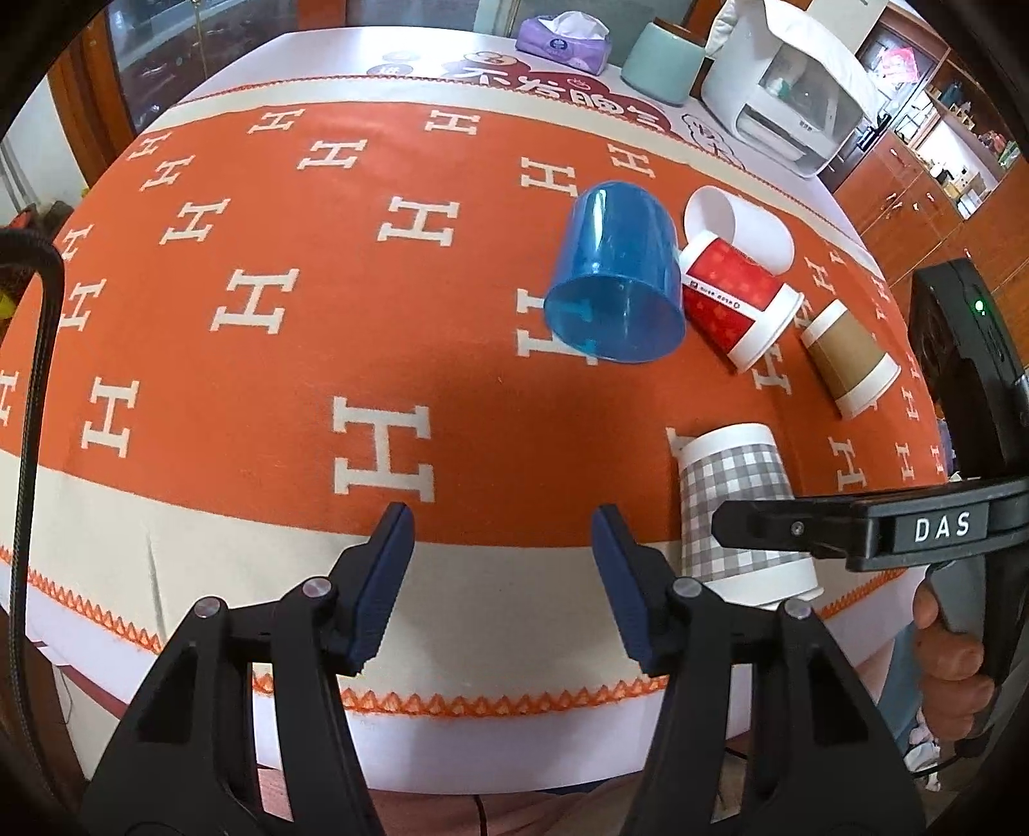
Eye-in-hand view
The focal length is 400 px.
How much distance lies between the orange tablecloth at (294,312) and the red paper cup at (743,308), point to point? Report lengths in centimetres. 26.2 centimetres
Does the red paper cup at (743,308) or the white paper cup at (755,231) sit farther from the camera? The white paper cup
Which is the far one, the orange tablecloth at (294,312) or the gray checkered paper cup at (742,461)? The orange tablecloth
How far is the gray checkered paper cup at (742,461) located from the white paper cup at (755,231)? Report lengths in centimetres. 20.8 centimetres
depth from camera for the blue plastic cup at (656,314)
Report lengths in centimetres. 18.5 centimetres
